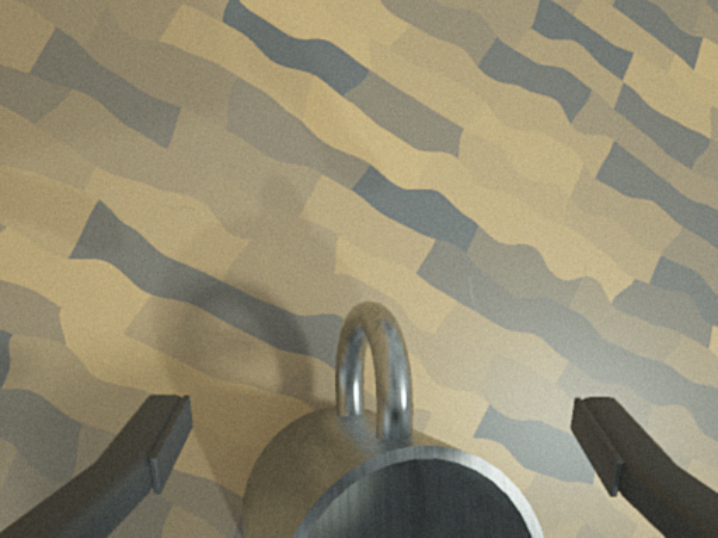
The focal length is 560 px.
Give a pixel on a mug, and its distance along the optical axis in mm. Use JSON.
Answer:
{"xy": [355, 450], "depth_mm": 142}

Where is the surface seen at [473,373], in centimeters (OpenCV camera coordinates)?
(4.6, 4.2, 22.5)

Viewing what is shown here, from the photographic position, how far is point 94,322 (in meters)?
0.19

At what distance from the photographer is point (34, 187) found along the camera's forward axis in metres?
0.19

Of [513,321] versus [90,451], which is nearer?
[90,451]

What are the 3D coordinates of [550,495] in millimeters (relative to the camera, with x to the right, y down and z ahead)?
(78, 92, 229)

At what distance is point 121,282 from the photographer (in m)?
0.19

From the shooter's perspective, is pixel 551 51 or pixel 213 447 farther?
pixel 551 51

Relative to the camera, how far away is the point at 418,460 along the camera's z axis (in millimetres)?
207

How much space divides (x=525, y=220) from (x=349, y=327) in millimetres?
106

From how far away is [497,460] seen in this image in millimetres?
224

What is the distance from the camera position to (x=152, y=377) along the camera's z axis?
7.52 inches

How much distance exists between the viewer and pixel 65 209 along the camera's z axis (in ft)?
0.62

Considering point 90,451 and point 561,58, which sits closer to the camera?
point 90,451

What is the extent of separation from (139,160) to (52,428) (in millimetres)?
93

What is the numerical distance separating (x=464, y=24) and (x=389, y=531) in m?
0.21

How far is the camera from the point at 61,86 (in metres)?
0.19

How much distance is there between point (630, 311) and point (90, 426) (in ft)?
0.72
